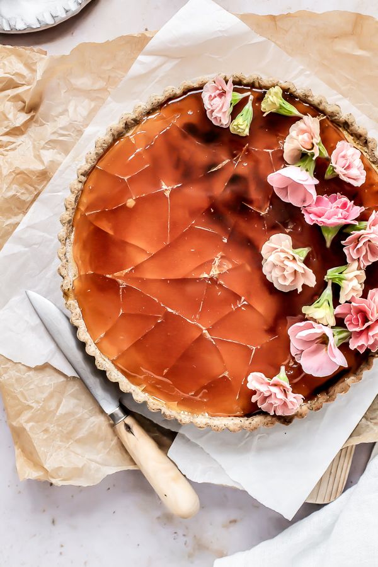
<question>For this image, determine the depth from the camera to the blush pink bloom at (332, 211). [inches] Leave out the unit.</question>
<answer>21.8</answer>
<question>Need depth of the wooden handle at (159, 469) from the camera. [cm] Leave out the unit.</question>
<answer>61.9</answer>
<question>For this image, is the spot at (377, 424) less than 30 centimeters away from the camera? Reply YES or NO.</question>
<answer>NO.</answer>
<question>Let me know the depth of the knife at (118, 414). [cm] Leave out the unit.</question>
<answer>62.6</answer>
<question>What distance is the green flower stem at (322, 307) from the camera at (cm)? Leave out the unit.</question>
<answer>56.2</answer>
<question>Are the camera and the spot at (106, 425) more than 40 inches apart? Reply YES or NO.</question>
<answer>NO.</answer>
